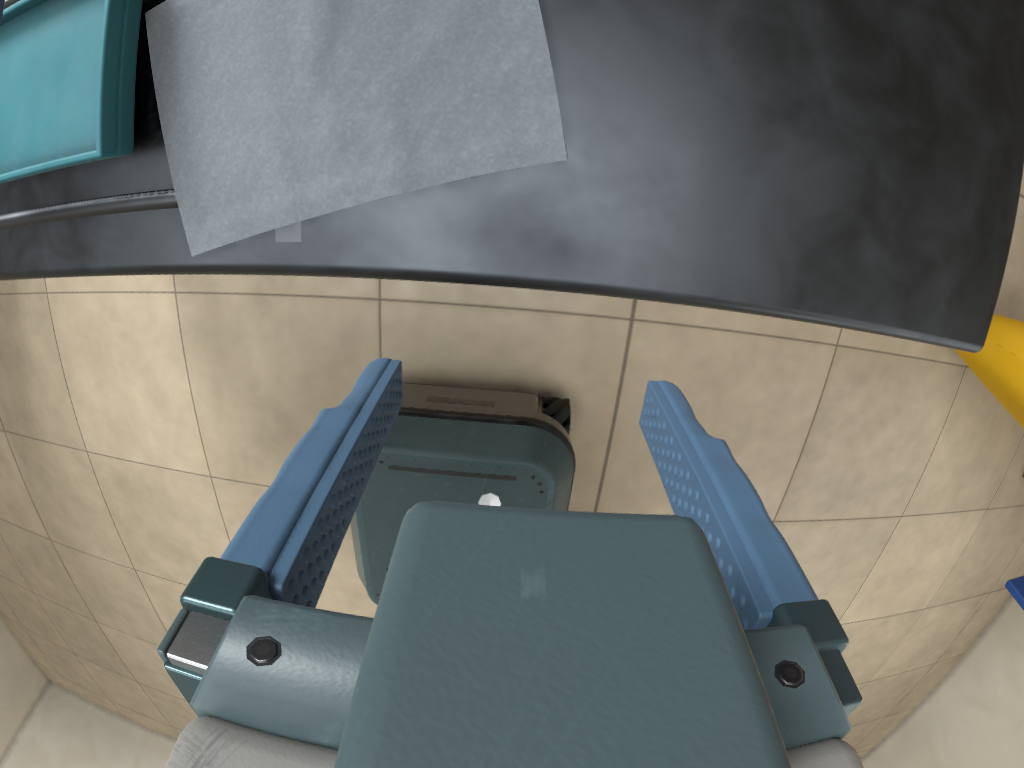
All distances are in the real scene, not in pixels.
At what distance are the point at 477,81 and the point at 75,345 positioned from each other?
5.155ft

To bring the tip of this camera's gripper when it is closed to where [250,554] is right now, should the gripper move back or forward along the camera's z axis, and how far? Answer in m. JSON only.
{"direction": "back", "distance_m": 0.090}

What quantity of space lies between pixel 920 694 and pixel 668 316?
307.5cm

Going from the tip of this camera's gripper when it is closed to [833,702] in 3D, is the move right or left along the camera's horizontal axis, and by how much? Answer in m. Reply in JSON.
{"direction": "right", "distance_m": 0.037}

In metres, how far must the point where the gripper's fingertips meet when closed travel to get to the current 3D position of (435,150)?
0.140

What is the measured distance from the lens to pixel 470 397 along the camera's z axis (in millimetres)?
1054

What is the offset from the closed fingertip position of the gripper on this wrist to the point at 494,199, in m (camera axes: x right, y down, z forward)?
(-0.013, -0.096, 0.077)

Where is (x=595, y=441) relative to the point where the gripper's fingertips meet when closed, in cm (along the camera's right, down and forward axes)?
(19.7, 13.5, 104.0)

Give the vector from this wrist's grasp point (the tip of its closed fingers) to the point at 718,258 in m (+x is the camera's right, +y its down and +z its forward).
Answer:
(0.108, -0.071, 0.086)

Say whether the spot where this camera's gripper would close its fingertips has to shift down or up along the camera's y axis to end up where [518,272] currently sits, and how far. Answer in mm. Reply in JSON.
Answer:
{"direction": "up", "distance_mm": 61}

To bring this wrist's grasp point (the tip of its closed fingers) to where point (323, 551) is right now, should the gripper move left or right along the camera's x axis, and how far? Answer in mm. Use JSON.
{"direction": "left", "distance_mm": 42}

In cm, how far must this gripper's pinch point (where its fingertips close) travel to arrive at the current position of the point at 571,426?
103.7

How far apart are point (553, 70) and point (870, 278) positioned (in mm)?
221

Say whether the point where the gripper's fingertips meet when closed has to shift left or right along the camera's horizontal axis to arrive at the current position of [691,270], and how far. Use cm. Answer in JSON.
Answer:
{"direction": "right", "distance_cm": 9.3}

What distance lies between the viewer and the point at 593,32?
20.8 cm

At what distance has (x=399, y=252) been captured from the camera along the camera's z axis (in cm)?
25.8

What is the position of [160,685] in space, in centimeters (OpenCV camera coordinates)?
(-188.8, 162.0, 194.0)

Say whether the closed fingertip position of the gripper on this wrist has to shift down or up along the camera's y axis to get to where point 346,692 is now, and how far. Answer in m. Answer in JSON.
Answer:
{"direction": "down", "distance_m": 0.032}

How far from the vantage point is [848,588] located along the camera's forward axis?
1466 millimetres

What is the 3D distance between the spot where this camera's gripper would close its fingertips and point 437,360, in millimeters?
976
